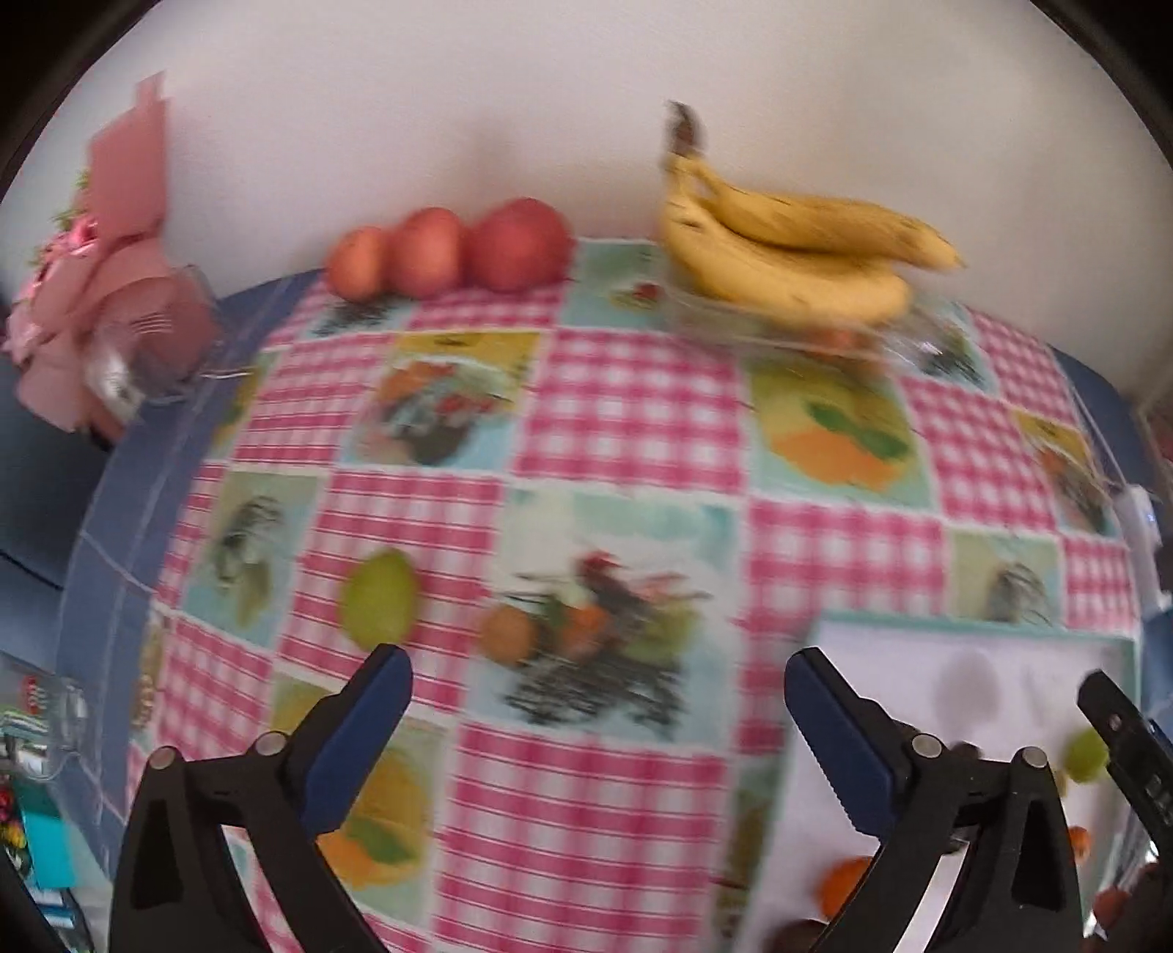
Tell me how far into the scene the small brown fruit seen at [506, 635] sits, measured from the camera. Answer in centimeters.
18.5 cm or so.
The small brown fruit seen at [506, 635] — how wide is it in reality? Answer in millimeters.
About 27 mm across.
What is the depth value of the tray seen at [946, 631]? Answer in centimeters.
Close to 16.3 cm.
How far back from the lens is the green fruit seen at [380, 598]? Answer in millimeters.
Somewhere near 184 mm.
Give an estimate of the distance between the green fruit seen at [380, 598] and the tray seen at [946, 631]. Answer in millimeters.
I'd say 268 mm.
